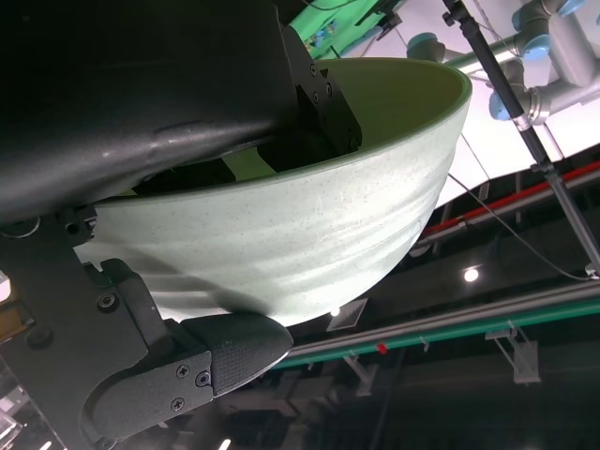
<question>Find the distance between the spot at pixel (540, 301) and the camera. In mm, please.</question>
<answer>2923 millimetres</answer>
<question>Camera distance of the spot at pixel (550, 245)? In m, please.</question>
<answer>3.608 metres</answer>
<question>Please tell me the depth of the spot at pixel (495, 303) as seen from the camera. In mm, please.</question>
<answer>3202 millimetres</answer>
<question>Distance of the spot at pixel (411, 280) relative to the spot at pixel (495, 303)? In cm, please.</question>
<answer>148.5 centimetres</answer>
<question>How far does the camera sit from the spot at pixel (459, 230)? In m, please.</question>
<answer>4.758 metres</answer>
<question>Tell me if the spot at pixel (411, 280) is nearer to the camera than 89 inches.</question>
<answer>No</answer>
